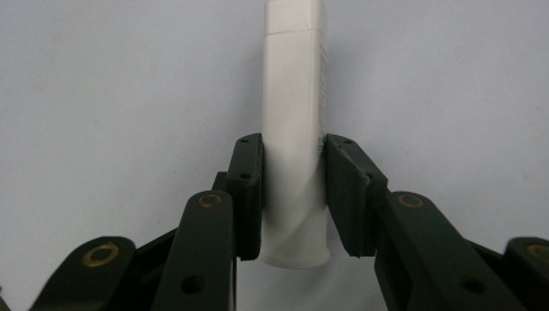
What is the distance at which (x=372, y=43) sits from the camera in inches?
4.86

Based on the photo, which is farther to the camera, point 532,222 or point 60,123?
point 60,123

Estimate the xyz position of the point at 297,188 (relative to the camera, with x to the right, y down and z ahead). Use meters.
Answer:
(0.008, 0.011, 0.094)

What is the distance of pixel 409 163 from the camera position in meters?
0.118

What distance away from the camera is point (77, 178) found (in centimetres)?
14.9

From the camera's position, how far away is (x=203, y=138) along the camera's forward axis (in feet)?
0.449

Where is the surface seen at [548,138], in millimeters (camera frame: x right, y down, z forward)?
(107, -7, 108)

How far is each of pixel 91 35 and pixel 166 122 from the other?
67 millimetres

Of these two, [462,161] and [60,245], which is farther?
[60,245]

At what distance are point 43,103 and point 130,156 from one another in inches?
2.48

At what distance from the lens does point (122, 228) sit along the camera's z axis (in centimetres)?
14.3

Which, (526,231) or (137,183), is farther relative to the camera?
(137,183)

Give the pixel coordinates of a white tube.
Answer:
(294, 130)

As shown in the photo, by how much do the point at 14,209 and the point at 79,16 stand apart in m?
0.113

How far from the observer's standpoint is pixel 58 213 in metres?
0.150

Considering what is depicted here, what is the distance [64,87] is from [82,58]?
1.9 cm

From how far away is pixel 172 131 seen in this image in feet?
0.459

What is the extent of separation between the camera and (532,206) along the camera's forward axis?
0.108m
